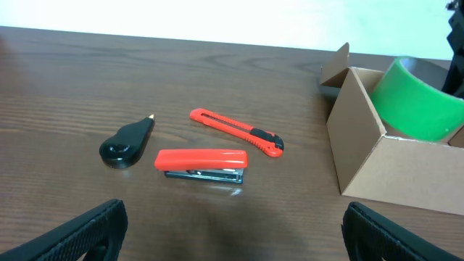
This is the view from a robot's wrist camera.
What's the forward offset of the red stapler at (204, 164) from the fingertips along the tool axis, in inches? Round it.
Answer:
6 in.
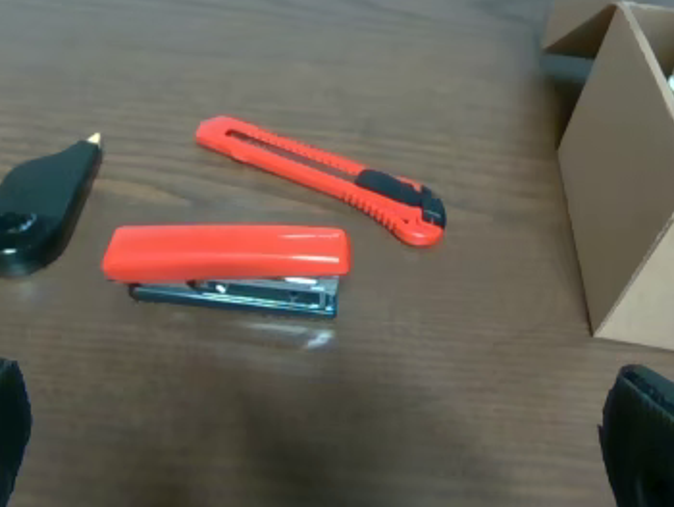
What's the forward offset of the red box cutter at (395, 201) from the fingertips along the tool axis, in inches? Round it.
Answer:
8 in.
